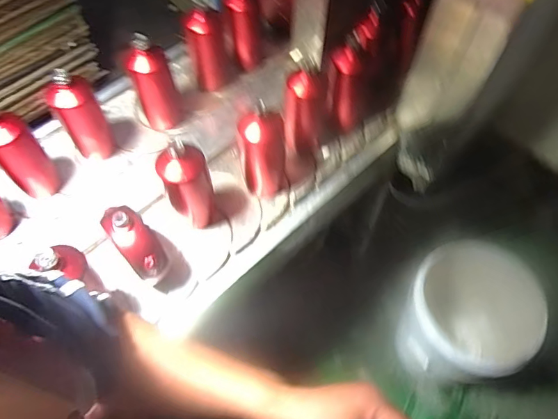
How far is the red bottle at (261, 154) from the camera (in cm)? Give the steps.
Edge pixels: (257, 112), (264, 198)
True size ≈ 15.3 cm
Size in pixels = √((264 - 257)² + (198 - 112)²) = 86 px
Focal length ≈ 460 px
Depth = focal length × true size / size in pixels = 460 × 15.3 / 86 = 81.8 cm
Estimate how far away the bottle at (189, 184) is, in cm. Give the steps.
Edge pixels: (170, 143), (208, 225)
True size ≈ 15.5 cm
Size in pixels = √((208 - 170)² + (225 - 143)²) = 90 px
Depth = focal length × true size / size in pixels = 460 × 15.5 / 90 = 79.2 cm
